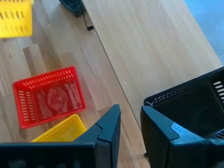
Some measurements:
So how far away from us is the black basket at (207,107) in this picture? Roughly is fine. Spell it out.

two hundred sixty-five millimetres

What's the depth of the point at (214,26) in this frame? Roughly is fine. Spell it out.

one thousand three hundred ninety-four millimetres

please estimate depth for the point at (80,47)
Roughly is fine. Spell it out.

four hundred forty-three millimetres

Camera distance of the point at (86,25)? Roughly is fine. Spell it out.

four hundred fifty-eight millimetres

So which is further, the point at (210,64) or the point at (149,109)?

the point at (210,64)

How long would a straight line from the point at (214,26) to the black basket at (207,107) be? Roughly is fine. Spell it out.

one thousand five hundred five millimetres

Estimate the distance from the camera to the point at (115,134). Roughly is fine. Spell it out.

sixty-nine millimetres

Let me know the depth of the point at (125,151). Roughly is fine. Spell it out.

three hundred eighty-seven millimetres

